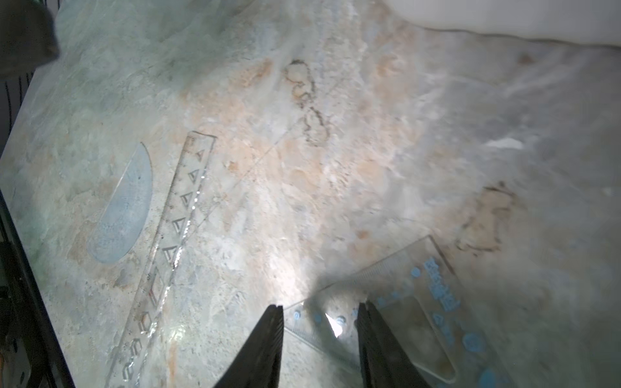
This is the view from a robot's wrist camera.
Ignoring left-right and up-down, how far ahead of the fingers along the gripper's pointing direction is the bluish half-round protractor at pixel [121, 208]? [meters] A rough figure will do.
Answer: Approx. 0.10 meters.
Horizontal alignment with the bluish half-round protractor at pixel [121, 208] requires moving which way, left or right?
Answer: Left.
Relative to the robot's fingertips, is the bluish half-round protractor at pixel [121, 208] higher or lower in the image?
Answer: Higher.
